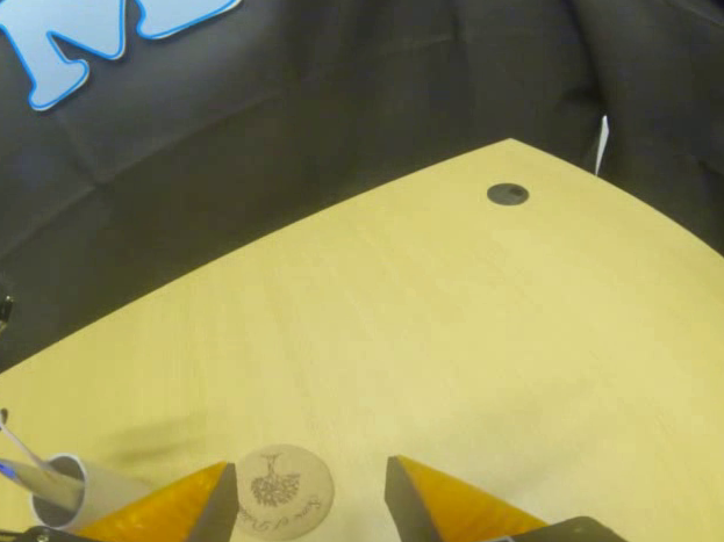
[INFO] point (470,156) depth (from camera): 22.9 inches
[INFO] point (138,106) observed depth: 15.9 inches
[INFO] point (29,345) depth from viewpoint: 19.9 inches
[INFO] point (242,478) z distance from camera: 9.1 inches
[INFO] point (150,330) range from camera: 16.8 inches
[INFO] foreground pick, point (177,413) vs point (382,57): point (177,413)
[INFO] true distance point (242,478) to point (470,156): 23.5 inches
